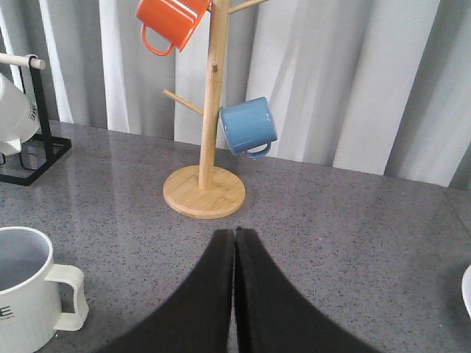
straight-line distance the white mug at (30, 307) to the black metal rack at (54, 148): 38.3 cm
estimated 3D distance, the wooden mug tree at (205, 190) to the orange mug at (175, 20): 26.1 cm
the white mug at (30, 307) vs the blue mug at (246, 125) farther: the blue mug
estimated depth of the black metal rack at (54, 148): 63.9 cm
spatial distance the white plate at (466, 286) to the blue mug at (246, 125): 32.9 cm
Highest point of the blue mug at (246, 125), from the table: 16.3 cm
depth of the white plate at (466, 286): 43.1 cm
